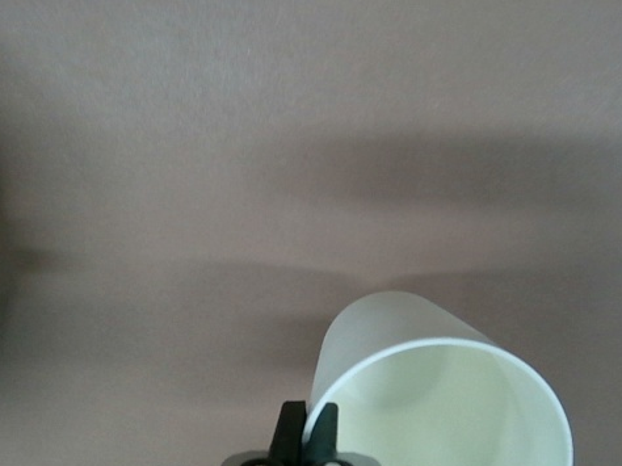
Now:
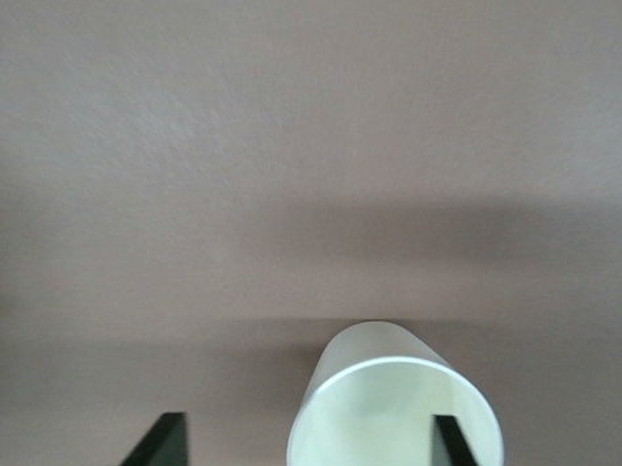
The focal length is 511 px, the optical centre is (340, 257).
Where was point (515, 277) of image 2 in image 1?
[599, 240]
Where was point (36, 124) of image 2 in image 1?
[97, 71]
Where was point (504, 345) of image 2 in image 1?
[581, 310]
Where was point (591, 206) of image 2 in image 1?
out of view
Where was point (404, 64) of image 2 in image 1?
[496, 6]
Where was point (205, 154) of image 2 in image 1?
[276, 105]
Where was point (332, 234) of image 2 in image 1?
[409, 192]
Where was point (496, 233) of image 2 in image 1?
[583, 193]
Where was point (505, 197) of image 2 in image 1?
[596, 155]
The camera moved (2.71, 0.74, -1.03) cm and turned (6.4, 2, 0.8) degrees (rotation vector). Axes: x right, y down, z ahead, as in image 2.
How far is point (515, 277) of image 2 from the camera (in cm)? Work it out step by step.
Match in image 1: (599, 240)
Lens distortion: small
Without the rotation = (599, 240) rotated by (-6.4, -2, -0.8) degrees = (578, 294)
Disparity in x = 578 − 515 = 63 px
Pixels from centre = 578 − 340 = 238 px
Depth = (focal length × move right − pixels from centre × move ahead) ÷ disparity = (511 × 2.71 − 238 × (-1.03)) ÷ 63 = (1384.81 − (-245.14)) ÷ 63 = 1629.95 ÷ 63 = 25.9 cm
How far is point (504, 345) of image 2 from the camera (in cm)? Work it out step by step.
Match in image 1: (581, 310)
Lens distortion: small
Without the rotation = (581, 310) rotated by (-6.4, -2, -0.8) degrees = (565, 364)
Disparity in x = 565 − 504 = 61 px
Pixels from centre = 565 − 340 = 225 px
Depth = (focal length × move right − pixels from centre × move ahead) ÷ disparity = (511 × 2.71 − 225 × (-1.03)) ÷ 61 = (1384.81 − (-231.75)) ÷ 61 = 1616.56 ÷ 61 = 26.5 cm
